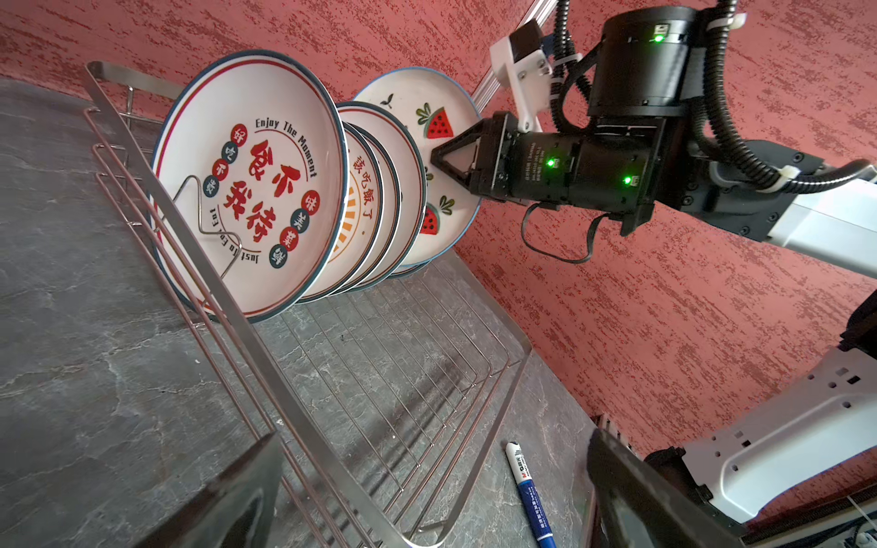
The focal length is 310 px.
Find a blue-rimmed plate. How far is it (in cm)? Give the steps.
Location: (418, 94)
Opposite edges: (407, 68), (455, 242)
Size in the image = √((455 - 407)² + (242 - 68)²) = 180 px
Actual size ≈ 18.9 cm
Distance from the camera = focal length × actual size / size in the image = 310 × 18.9 / 180 = 32.5 cm
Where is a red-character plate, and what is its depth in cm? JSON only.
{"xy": [251, 132], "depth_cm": 26.0}
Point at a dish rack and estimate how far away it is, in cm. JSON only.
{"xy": [382, 383], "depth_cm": 35.4}
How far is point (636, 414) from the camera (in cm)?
67.3
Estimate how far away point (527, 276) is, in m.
0.786
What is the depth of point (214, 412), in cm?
23.2
